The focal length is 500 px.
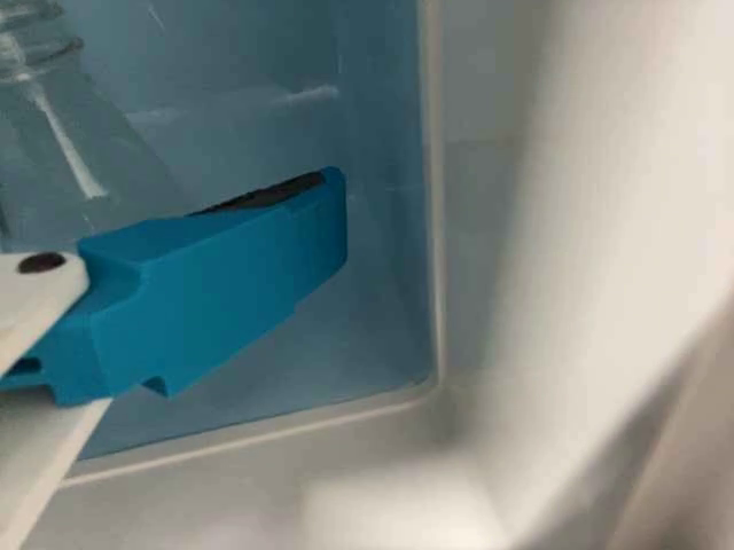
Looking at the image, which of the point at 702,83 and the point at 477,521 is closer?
the point at 702,83

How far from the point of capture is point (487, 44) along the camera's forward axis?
0.083 meters

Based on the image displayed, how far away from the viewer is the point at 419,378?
0.565ft

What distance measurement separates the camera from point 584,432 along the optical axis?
0.259ft

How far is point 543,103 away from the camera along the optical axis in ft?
0.230

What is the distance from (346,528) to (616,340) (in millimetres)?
107

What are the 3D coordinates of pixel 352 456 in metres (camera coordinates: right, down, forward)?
(-0.003, 0.057, 0.158)

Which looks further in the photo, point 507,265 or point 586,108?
point 507,265

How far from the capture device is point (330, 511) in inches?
5.76

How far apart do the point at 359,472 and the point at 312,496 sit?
0.016 meters

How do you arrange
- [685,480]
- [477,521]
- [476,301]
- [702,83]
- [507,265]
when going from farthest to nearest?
[477,521] > [476,301] > [507,265] > [685,480] > [702,83]

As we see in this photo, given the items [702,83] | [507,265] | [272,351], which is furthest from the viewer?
[272,351]

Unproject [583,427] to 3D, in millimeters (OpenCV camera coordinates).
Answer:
(35, 24, 79)

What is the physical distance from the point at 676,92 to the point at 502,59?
0.038 meters

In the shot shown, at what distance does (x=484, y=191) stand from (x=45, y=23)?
0.655 feet

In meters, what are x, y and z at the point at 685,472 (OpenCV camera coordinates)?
(0.041, 0.025, 0.065)

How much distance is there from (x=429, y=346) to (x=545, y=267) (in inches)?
3.66

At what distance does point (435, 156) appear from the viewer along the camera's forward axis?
123 mm

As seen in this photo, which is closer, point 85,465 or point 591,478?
point 591,478

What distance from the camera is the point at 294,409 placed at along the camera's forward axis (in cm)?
17.4

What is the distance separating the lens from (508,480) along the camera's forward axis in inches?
4.77

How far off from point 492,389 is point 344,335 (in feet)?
0.283

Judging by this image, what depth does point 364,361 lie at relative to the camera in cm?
18.5
